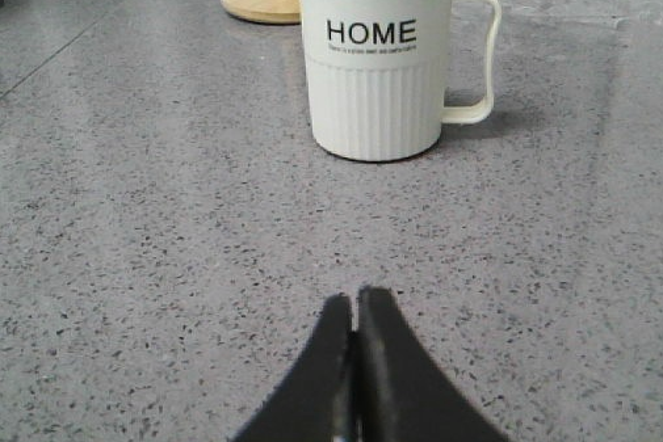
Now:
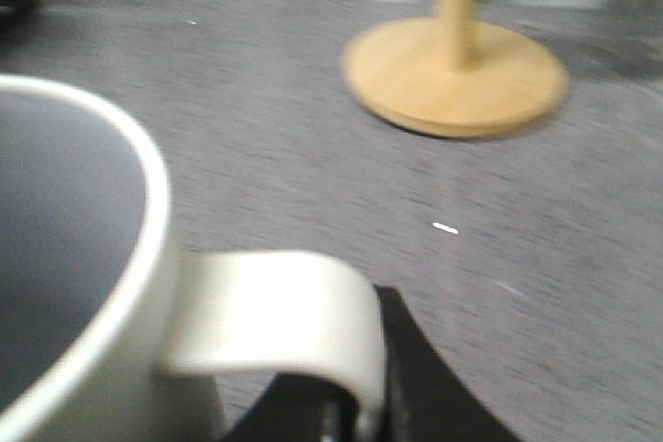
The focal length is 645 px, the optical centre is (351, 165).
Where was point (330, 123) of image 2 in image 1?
[211, 24]
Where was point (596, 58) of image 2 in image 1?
out of view
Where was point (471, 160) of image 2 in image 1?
[294, 31]
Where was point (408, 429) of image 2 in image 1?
on the gripper
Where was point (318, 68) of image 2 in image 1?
[203, 5]
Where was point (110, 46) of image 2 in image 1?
[60, 5]
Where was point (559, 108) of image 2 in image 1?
hidden
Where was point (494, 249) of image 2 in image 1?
[300, 55]
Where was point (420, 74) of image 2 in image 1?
out of view
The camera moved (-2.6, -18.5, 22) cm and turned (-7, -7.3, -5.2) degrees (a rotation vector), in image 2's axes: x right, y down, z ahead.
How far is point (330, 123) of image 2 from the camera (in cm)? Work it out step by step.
Match in image 1: (211, 24)
Lens distortion: small
Corrected for the turn = (211, 24) rotated by (7, 7.3, 5.2) degrees = (309, -67)
Parallax in y = -67 - 123 = -190 px
Pixels from centre = -67 - 165 = -232 px
Depth = (focal length * move down - pixels from centre * move ahead) / parallax = (645 * (-18.5) - (-232) * 22) / (-190) = (-11932.5 - (-5104)) / (-190) = -6828.5 / (-190) = 35.9 cm
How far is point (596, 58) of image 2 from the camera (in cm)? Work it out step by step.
Match in image 1: out of view, so can't triangulate
Depth by eye ~ 41.9 cm
